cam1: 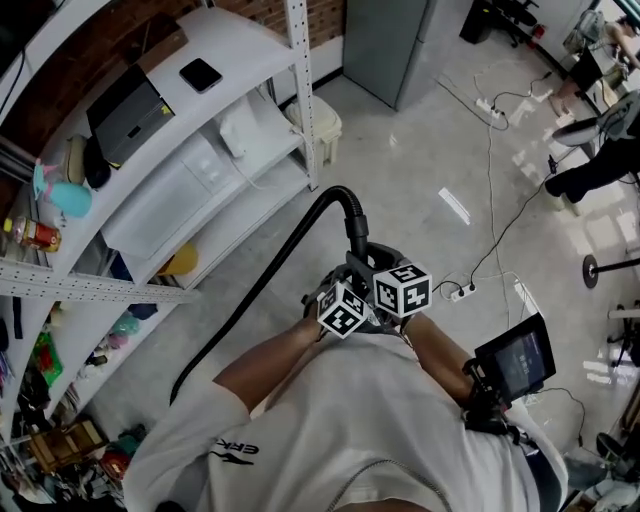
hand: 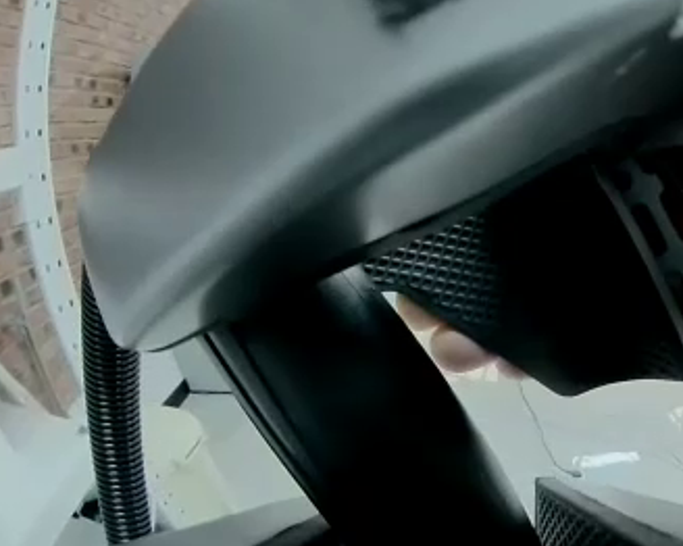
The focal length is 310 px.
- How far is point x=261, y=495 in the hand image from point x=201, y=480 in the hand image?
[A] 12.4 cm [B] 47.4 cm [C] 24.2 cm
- [C]
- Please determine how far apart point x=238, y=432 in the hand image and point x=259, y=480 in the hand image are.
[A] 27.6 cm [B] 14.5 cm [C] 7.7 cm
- [A]
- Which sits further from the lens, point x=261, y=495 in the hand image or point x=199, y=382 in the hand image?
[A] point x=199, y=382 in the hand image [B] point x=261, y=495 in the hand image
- [A]
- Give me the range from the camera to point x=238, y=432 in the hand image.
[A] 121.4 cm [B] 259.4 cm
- [A]
